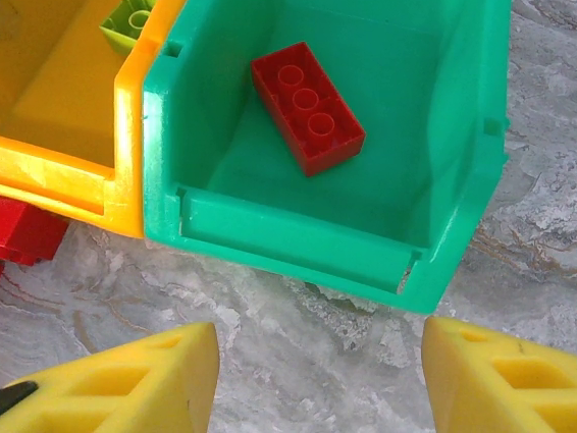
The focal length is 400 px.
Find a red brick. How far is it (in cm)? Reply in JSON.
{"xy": [307, 107], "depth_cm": 20.3}
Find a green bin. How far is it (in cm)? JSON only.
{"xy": [478, 148], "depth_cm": 12.8}
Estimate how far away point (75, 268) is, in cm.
18.8
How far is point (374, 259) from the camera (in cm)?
15.1
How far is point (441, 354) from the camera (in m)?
0.081
